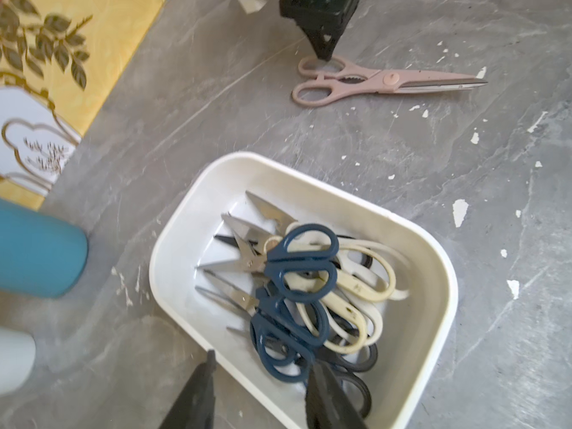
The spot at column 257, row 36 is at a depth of 17.8 inches.
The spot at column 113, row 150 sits 17.2 inches from the camera.
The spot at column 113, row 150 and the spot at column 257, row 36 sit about 11.3 inches from each other.
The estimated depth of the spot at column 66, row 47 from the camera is 17.7 inches.
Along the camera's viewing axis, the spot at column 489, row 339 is 9.6 inches out.
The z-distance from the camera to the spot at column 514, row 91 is 12.5 inches.
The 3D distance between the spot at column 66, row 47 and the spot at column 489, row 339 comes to 26.6 inches.
